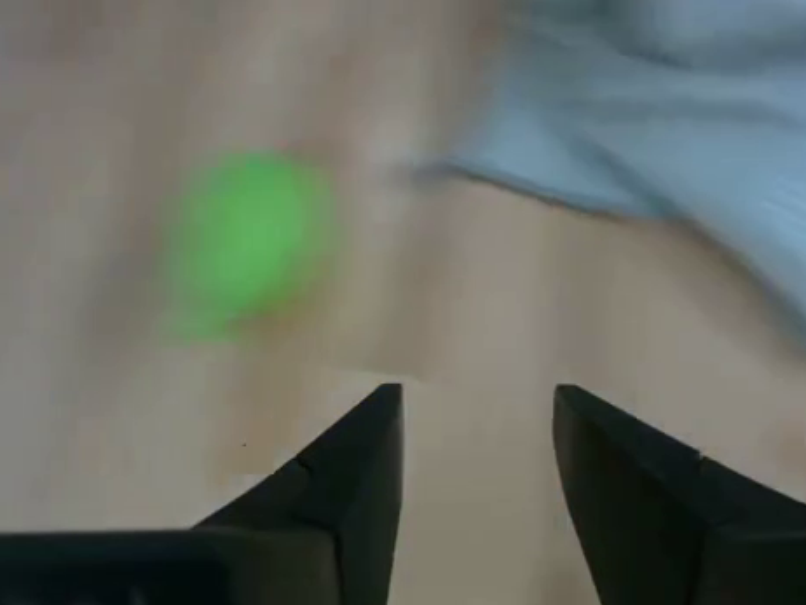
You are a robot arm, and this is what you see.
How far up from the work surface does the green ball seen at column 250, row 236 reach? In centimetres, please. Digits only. 3.9
